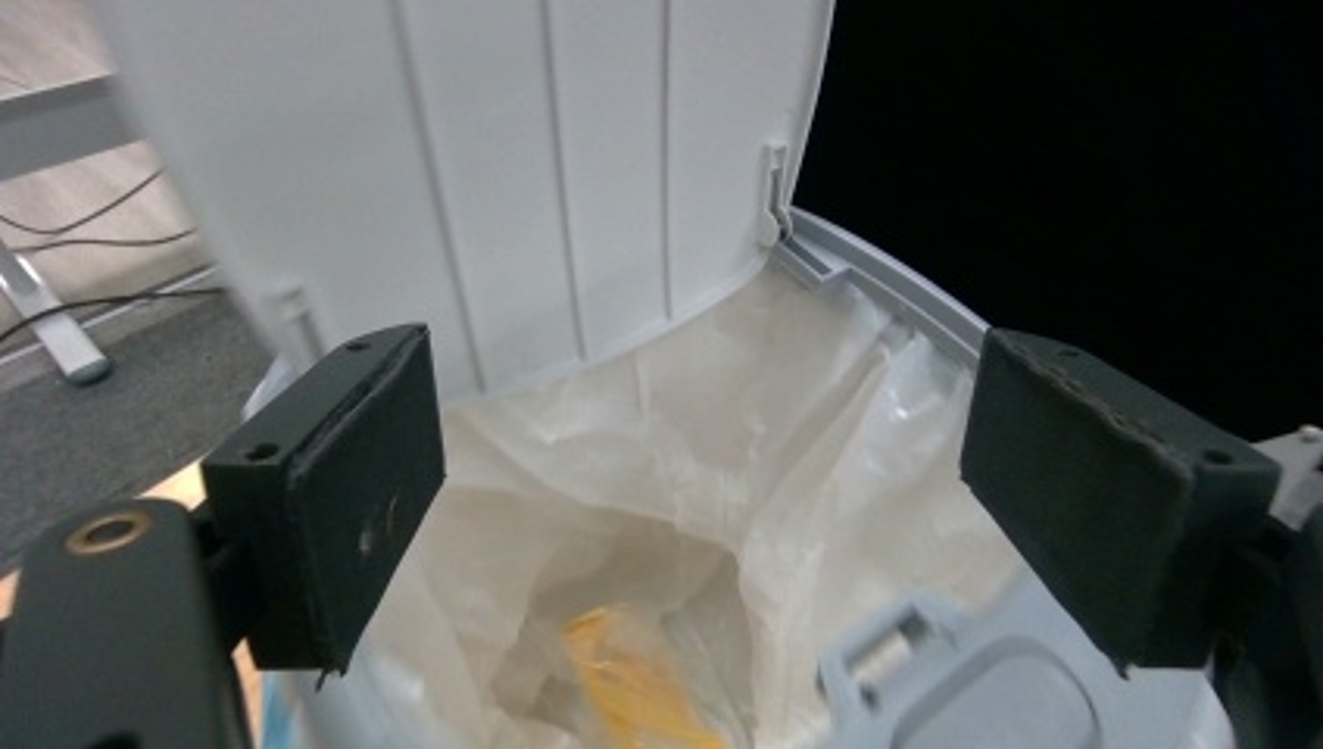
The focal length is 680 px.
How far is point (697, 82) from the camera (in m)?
0.18
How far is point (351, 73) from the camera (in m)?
0.14
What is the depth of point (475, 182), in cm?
16.2
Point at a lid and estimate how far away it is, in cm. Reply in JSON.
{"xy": [494, 170], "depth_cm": 16.3}
